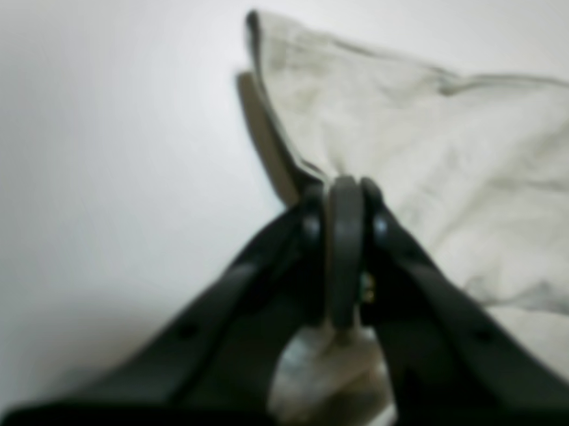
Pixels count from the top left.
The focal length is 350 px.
Q1. How far from the camera would you say the surface at [0, 392] is? Answer in cm.
A1. 11.4 centimeters

Q2. Is the surface at [246, 130] more than 28 centimeters from where the picture was taken? Yes or no?
A2. no

Q3. From where this photo was taken, how far away is the surface at [225, 52]? Answer in cm.
A3. 11.8 centimeters

